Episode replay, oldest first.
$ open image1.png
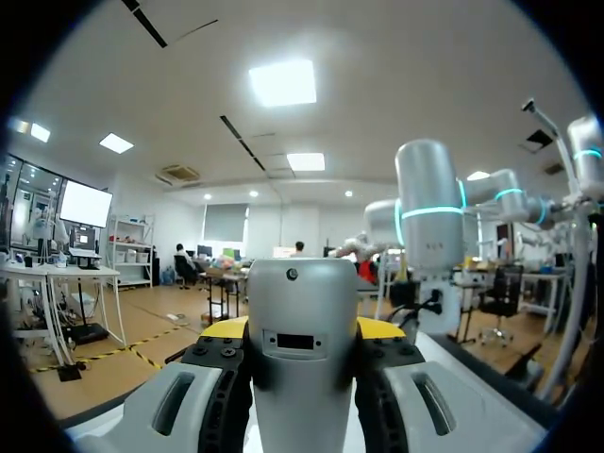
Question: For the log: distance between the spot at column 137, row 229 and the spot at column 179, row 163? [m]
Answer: 2.05 metres.

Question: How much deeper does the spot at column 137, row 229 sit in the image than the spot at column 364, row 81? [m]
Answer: 1.98 metres.

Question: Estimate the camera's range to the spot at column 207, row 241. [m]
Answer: 5.01 metres.

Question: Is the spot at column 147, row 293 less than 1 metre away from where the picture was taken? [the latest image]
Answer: No.

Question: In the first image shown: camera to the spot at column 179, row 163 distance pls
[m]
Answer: 3.11 metres.

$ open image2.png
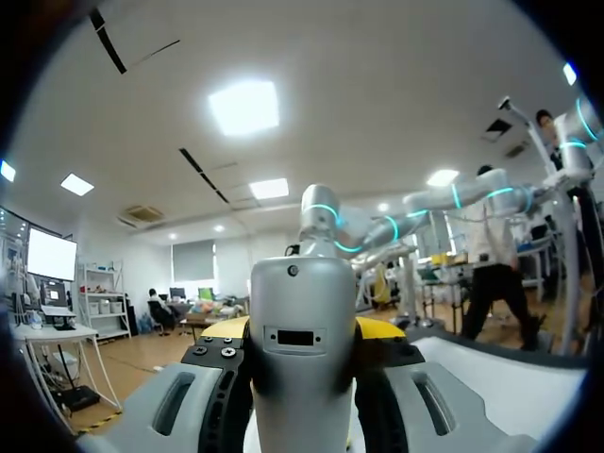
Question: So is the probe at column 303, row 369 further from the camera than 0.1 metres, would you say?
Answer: No.

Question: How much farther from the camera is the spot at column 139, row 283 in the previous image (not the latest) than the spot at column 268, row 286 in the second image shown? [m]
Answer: 3.02 metres.

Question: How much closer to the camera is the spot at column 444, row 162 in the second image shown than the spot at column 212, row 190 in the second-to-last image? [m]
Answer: 1.36 metres.

